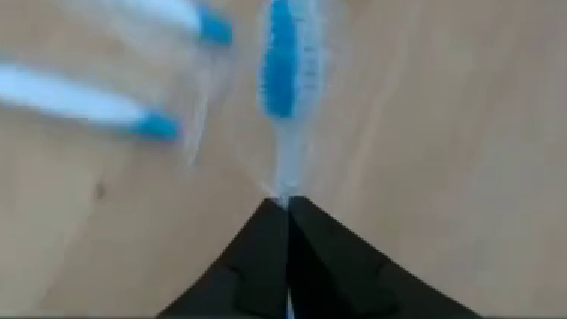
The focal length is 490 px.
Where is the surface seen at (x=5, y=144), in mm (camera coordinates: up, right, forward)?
(5, -90, 148)

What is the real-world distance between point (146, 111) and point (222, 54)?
34 millimetres

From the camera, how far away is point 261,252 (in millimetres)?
78

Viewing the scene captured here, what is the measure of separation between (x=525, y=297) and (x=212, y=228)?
108 mm

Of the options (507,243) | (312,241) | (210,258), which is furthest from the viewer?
(507,243)

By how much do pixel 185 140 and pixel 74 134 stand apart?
3.6 cm

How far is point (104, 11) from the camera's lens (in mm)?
163

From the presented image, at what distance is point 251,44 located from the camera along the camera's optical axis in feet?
0.56

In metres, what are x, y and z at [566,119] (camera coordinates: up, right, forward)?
(0.016, 0.106, 0.192)

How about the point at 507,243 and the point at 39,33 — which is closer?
the point at 39,33

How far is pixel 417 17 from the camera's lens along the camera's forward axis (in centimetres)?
18.8

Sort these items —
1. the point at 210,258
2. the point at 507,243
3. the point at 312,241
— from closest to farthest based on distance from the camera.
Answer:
1. the point at 312,241
2. the point at 210,258
3. the point at 507,243

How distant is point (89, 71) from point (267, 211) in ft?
0.31

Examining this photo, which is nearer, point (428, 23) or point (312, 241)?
point (312, 241)

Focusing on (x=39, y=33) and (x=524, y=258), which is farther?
(x=524, y=258)

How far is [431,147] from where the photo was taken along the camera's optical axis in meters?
0.18

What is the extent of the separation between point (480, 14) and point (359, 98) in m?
0.06

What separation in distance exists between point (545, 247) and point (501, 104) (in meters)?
0.05

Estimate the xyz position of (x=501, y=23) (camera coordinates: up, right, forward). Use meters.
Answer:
(0.054, 0.085, 0.195)

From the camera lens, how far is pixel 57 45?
157mm

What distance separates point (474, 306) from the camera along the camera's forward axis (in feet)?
0.56

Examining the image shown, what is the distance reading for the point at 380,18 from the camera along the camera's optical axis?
0.604 ft

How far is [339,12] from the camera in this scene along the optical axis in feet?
0.59
